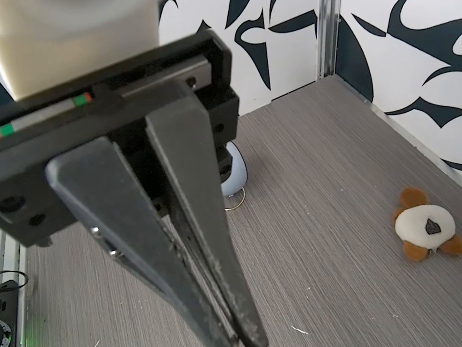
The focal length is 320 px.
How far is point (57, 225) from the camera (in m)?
0.13
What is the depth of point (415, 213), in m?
0.45
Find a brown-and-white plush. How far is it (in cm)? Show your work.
Pixel: (423, 223)
Edge pixels: (409, 187), (434, 249)
Size in pixels = sqrt((434 - 409)^2 + (249 - 187)^2) = 67 px
Actual size: about 9.6 cm
Depth = focal length * actual size / size in pixels = 320 * 9.6 / 67 = 45.9 cm
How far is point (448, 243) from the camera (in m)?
0.44
